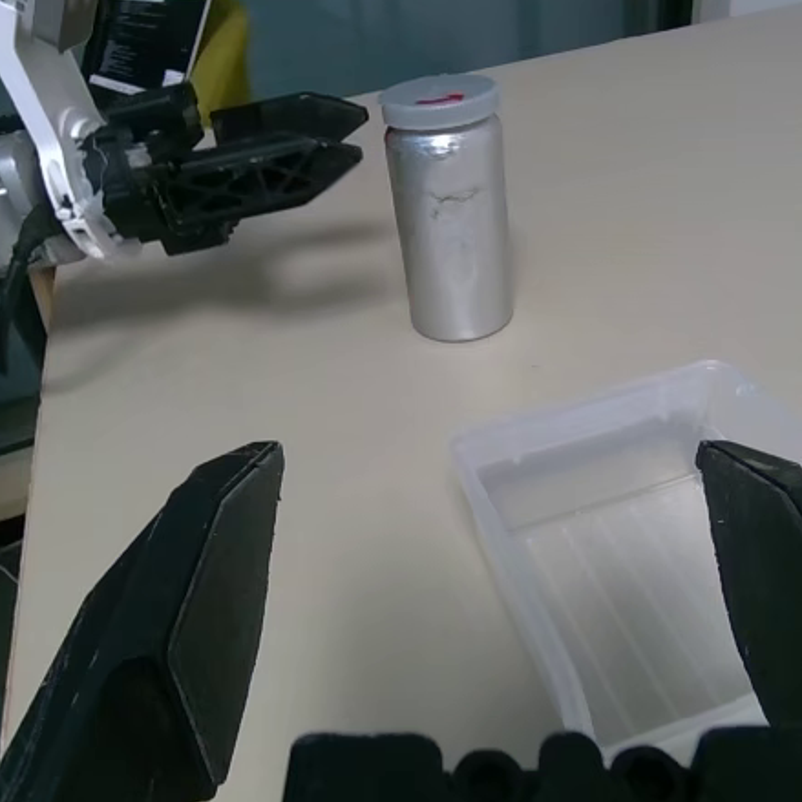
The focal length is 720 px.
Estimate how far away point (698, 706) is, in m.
0.203
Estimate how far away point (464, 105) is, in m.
0.287
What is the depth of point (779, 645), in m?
0.095
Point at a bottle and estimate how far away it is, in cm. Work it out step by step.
Position in the image: (452, 214)
Edges: (396, 215), (506, 202)
Apparent span = √((506 - 396)² + (215 - 202)²) = 111 px
Physical span ≈ 5.0 cm
Depth = focal length · physical span / apparent span = 720 · 5.0 / 111 = 32.4 cm
